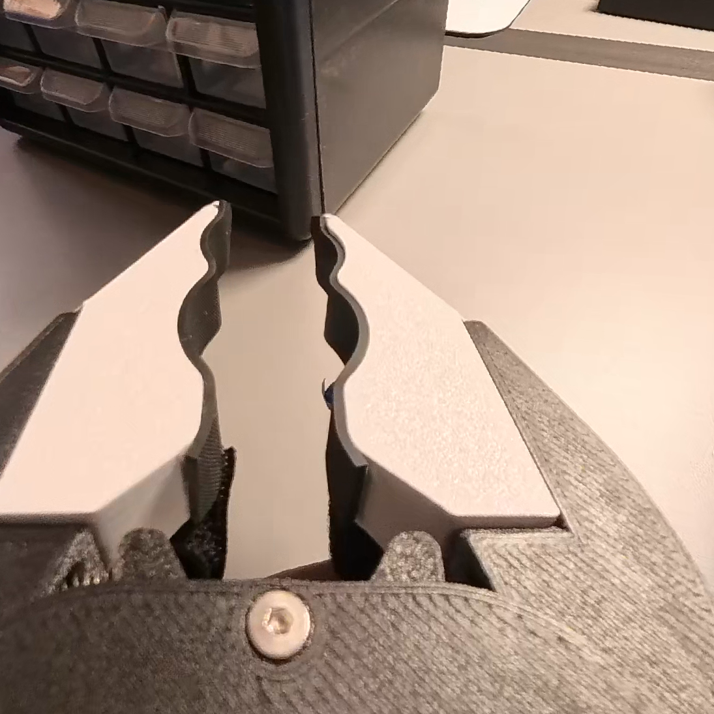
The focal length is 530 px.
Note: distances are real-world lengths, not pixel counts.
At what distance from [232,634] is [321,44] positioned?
0.196 m

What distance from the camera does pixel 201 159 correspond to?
0.256 meters

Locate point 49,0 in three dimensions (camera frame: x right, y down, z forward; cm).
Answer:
(-15.3, -17.6, 21.6)

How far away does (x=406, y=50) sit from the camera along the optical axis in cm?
25.7

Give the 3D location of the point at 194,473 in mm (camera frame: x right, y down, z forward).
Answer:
(-23, 15, 72)

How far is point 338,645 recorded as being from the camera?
5.5 cm

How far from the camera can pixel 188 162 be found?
26.8 centimetres

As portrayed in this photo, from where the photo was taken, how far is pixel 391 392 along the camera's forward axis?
8.5 centimetres

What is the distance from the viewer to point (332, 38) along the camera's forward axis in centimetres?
19.0

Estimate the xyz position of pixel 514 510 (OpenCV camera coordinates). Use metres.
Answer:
(0.019, 0.018, 0.073)

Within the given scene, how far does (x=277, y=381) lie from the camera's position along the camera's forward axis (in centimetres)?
21.7

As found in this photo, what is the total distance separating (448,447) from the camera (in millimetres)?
79

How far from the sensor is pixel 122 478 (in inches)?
2.64
